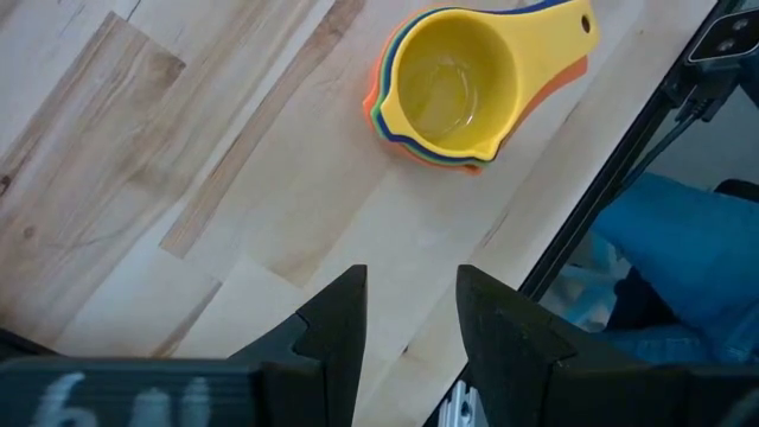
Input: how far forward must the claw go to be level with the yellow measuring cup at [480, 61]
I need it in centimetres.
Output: approx. 13.0 centimetres
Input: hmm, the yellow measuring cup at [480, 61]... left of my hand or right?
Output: right
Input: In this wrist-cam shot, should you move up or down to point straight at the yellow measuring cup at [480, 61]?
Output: up
